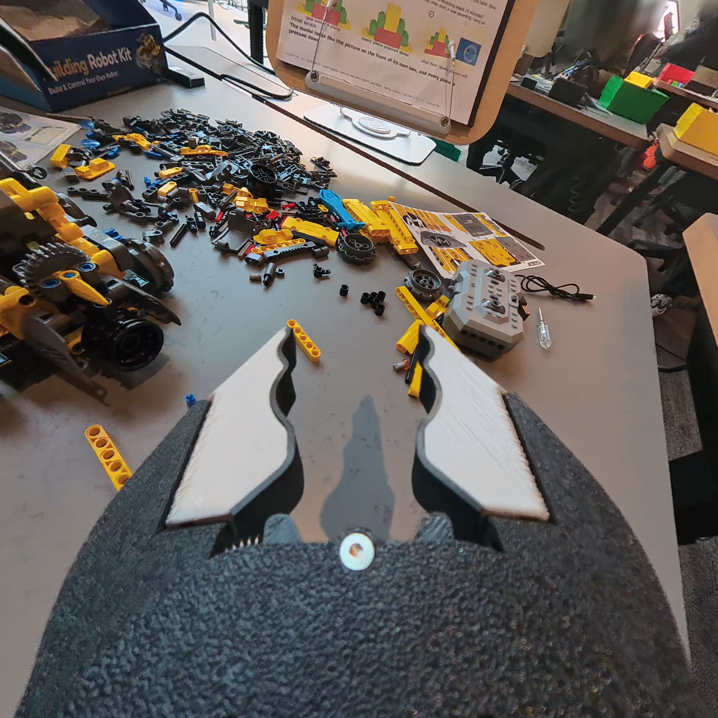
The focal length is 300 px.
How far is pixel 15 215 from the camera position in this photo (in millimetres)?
142

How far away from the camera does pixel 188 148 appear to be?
1.153 feet

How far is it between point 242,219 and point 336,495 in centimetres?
25.4

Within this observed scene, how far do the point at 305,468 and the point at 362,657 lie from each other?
14.2 centimetres

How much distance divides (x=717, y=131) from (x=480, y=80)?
1.530m

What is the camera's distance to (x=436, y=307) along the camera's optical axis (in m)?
0.282

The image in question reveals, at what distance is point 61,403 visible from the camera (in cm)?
16.7

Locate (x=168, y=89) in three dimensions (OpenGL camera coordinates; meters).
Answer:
(-0.291, 0.413, -0.461)

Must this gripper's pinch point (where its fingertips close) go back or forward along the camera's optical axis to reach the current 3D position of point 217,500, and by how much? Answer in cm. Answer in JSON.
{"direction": "back", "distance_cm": 8.9}

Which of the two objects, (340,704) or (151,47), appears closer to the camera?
(340,704)

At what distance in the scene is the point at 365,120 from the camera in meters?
0.552

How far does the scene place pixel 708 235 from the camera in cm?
38.7

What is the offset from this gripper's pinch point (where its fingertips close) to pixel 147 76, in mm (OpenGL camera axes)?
(-308, 397, -285)

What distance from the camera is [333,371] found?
0.727 feet

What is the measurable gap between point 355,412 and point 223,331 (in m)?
0.114

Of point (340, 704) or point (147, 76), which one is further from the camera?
point (147, 76)

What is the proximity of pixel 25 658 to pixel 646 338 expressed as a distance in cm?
53.2

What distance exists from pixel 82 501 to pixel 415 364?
8.26 inches

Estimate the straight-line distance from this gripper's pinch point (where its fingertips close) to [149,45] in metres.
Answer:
0.587

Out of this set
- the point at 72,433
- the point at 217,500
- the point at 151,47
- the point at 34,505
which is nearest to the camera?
the point at 217,500

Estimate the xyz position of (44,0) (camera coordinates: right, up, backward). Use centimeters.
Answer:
(-36.9, 42.1, -35.4)

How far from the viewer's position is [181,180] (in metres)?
0.315

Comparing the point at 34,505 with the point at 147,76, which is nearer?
the point at 34,505

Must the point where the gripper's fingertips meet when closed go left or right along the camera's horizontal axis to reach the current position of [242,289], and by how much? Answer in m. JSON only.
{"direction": "left", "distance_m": 0.097}

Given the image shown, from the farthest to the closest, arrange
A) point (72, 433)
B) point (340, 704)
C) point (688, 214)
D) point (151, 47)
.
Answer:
1. point (688, 214)
2. point (151, 47)
3. point (72, 433)
4. point (340, 704)

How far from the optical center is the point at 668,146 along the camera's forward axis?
1.153 metres

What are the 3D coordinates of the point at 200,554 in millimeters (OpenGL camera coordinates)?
(-29, -35, -55)
